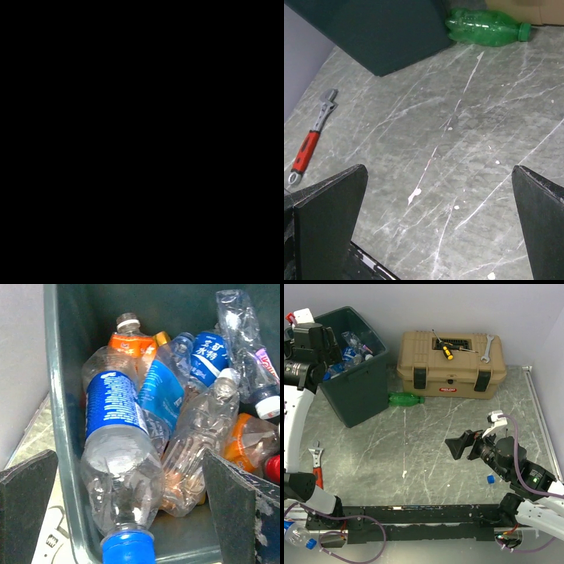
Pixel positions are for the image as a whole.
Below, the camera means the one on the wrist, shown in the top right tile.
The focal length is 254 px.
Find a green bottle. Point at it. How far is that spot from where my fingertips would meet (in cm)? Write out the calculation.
Where the fingertips would meet: at (439, 170), depth ≈ 14.9 cm
Green bottle: at (486, 28), depth ≈ 47.2 cm
Forward = object depth − fingertip depth = 47.2 − 14.9 = 32.3 cm
Right of the fingertips ≈ 7.5 cm
Down from the fingertips ≈ -22.5 cm
Distance = √(forward² + right² + down²) = √(32.3² + 7.5² + (-22.5)²) = 40.1 cm
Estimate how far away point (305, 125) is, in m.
0.658
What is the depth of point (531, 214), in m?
0.115
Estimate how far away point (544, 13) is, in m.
0.435
